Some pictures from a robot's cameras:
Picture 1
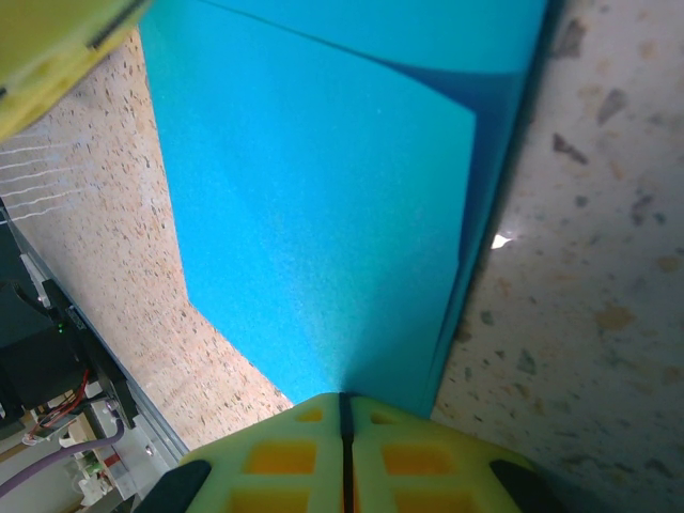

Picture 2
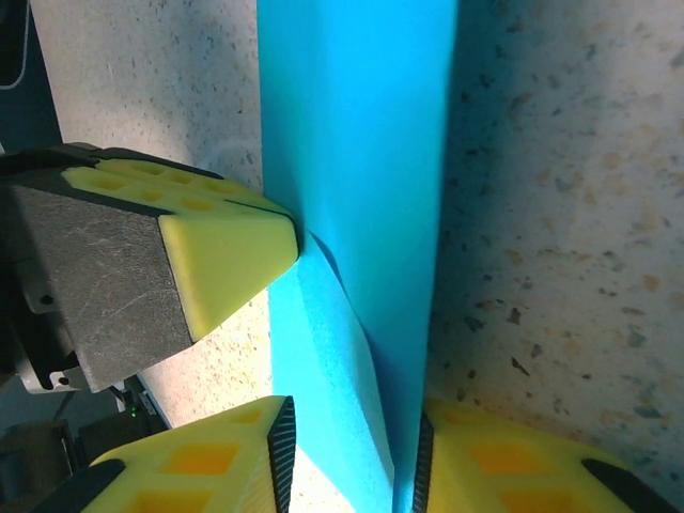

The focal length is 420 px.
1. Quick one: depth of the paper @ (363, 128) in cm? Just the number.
9
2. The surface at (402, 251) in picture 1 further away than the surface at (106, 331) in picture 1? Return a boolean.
false
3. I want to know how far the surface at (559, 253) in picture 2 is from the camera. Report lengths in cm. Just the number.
7
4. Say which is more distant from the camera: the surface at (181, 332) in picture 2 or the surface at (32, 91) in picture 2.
surface at (32, 91) in picture 2
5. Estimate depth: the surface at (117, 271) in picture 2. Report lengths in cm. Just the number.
10
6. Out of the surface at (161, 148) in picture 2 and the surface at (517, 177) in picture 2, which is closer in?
surface at (517, 177) in picture 2
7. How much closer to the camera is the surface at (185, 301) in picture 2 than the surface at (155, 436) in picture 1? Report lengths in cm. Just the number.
23
